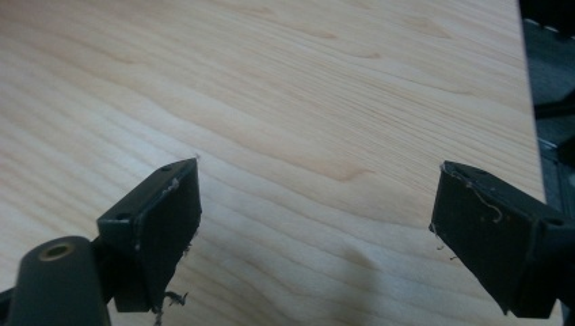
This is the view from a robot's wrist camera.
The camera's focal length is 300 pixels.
Out of point x=186, y=281 and point x=212, y=124, the one further from the camera is point x=212, y=124.
Point x=235, y=246 has a depth from the camera of 0.109 metres.
Measured from the camera, point x=305, y=275 is 0.107 metres away.
The direct distance between point x=292, y=260 and point x=212, y=124 works out to 0.072 metres.
